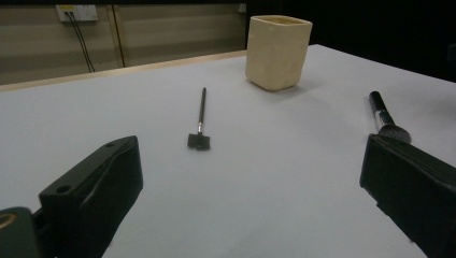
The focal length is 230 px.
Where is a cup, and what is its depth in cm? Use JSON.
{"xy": [279, 33], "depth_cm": 34.4}
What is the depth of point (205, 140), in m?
0.274
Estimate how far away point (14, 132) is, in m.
0.268
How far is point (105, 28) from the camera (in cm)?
129.8
